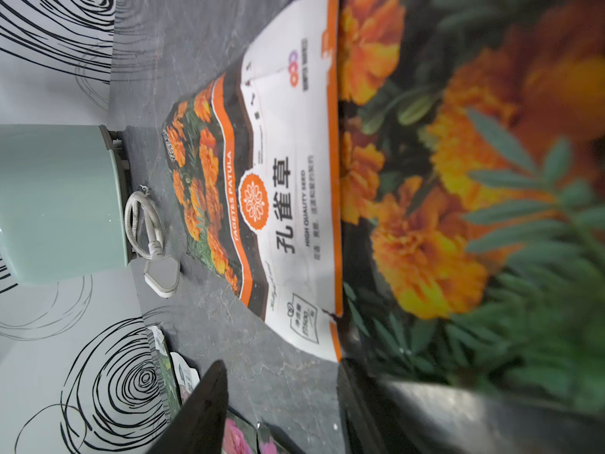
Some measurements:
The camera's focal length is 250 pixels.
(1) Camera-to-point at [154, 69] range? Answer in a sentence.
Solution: The estimated depth of the point at [154, 69] from the camera is 0.201 m.
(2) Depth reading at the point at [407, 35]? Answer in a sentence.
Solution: The image puts the point at [407, 35] at a depth of 0.059 m.
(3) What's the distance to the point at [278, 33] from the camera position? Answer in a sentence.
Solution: The depth of the point at [278, 33] is 0.081 m.
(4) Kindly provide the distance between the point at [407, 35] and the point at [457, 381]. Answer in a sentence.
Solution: The Euclidean distance from the point at [407, 35] to the point at [457, 381] measures 0.077 m.
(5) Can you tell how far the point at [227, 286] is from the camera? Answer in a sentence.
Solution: The z-distance from the camera to the point at [227, 286] is 0.169 m.
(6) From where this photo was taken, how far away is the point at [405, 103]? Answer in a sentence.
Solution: As far as I can tell, the point at [405, 103] is 0.062 m from the camera.
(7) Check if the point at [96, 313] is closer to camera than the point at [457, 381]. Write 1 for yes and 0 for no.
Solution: 0
